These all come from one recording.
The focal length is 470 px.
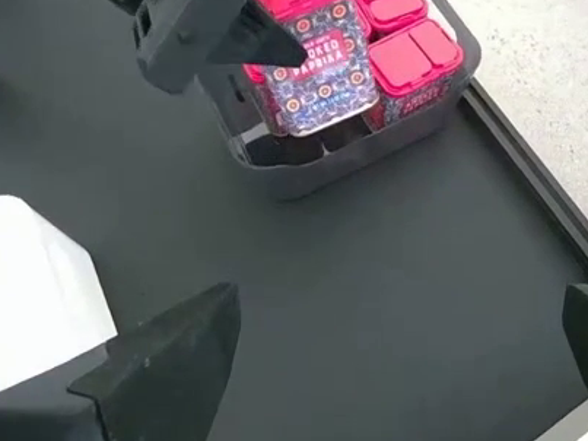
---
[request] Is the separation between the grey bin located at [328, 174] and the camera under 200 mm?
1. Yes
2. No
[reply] 2
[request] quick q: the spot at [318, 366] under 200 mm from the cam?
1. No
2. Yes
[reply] 1
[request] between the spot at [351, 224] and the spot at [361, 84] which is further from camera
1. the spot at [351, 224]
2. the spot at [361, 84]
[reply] 1
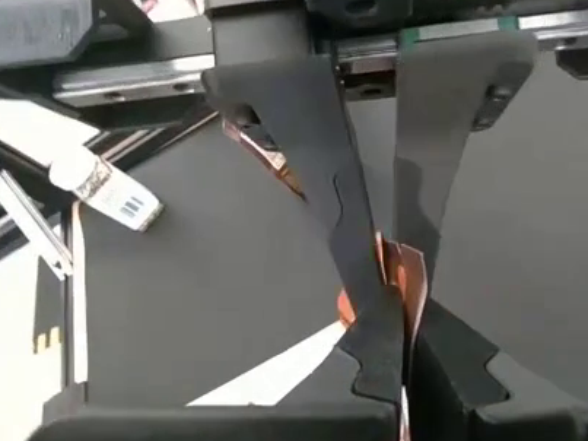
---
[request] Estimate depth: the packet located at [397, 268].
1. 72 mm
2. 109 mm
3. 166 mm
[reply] 2
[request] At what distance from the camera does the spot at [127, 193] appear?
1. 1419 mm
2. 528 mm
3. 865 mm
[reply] 2
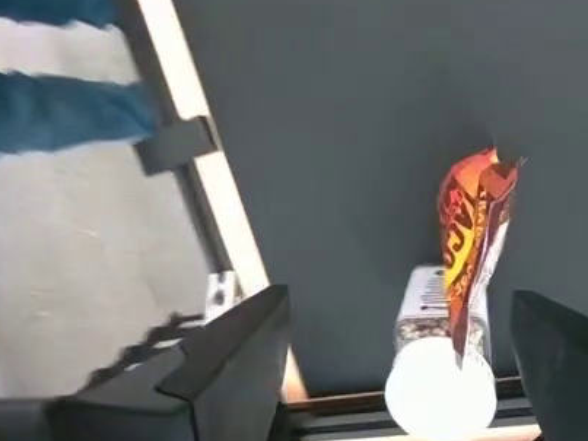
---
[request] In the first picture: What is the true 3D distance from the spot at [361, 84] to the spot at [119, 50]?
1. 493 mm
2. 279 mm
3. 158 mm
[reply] 2
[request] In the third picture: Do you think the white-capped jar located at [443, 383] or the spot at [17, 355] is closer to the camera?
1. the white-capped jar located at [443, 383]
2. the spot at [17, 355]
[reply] 1
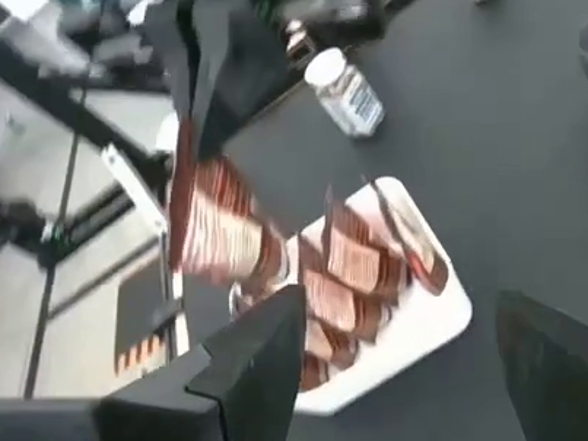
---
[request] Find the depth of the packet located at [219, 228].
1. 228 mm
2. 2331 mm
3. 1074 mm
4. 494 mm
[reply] 1
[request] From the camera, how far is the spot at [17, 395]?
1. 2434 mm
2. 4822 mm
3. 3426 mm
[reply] 1
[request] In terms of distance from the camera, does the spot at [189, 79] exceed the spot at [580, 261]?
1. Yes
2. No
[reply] 2
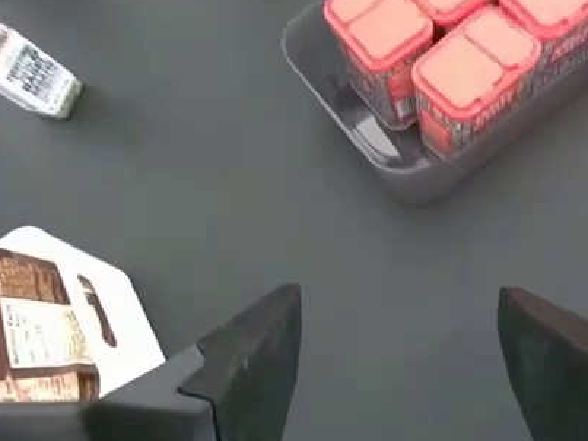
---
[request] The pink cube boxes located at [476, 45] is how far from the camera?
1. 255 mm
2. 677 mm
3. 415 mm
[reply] 1
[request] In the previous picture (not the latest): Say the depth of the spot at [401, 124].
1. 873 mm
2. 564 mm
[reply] 2
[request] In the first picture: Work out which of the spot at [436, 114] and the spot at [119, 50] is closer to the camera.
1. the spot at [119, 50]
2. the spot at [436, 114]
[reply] 2
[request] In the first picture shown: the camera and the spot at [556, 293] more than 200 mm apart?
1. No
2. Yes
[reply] 2
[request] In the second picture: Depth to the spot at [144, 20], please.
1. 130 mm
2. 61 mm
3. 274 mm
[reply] 1
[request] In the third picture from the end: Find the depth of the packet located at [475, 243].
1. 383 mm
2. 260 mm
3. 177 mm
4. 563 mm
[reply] 3
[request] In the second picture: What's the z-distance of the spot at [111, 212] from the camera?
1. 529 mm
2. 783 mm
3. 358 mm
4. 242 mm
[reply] 1
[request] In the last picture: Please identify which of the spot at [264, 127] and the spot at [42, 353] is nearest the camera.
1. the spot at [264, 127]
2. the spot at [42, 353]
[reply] 2
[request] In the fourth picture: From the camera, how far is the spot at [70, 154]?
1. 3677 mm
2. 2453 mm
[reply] 1
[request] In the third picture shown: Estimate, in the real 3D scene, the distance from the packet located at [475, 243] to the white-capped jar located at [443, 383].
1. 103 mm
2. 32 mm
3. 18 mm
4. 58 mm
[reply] 4
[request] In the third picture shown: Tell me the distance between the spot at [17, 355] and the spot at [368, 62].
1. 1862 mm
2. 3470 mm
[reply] 1
